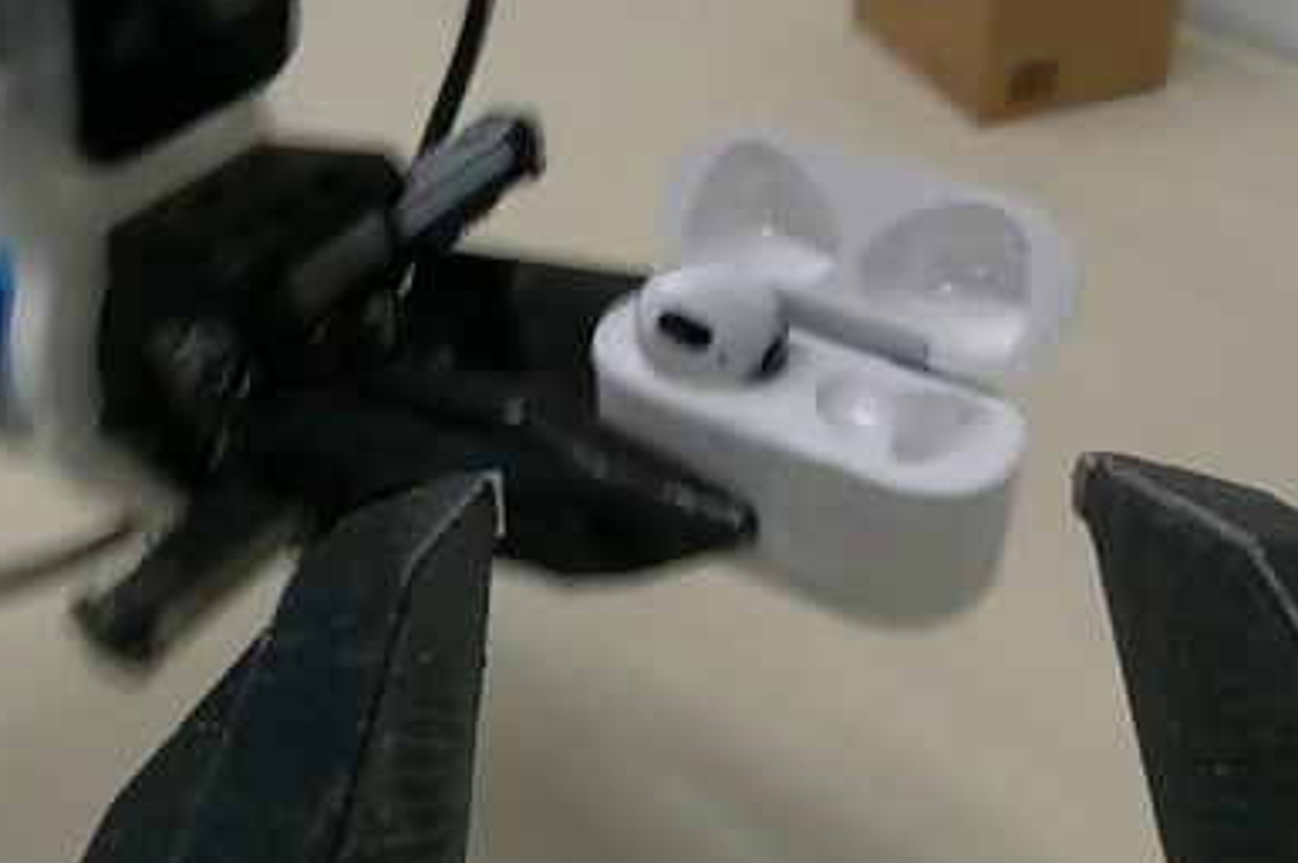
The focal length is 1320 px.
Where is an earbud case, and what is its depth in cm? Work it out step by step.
Pixel: (878, 453)
Edges: (760, 561), (892, 164)
Size in the image = sqrt((892 - 760)**2 + (561 - 164)**2) = 418 px
Physical size ~ 5.5 cm
Depth = focal length * physical size / size in the image = 1320 * 5.5 / 418 = 17.4 cm
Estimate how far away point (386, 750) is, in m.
0.068
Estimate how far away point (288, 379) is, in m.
0.206
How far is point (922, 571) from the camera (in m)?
0.165
